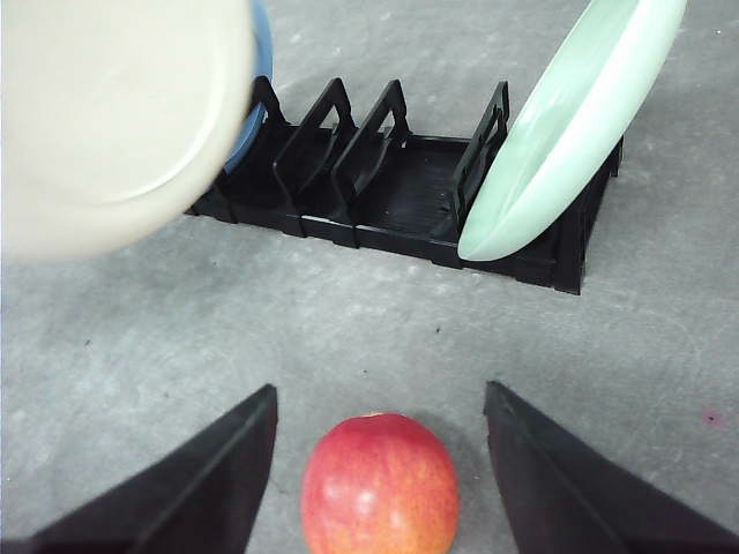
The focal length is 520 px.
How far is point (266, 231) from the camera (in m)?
0.457
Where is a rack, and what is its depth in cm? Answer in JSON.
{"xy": [404, 191], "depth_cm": 42.4}
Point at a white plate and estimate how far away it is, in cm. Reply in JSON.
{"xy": [117, 110], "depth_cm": 29.0}
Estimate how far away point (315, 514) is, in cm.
23.9
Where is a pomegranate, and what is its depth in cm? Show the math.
Pixel: (380, 483)
Opposite edges: (303, 483), (456, 483)
Apparent size = 456 - 303 = 153 px
Real size ~ 7.4 cm
Distance from the camera = focal length * real size / apparent size = 520 * 7.4 / 153 = 25.2 cm
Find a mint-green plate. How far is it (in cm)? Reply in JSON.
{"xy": [572, 121], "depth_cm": 21.5}
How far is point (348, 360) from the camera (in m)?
0.356
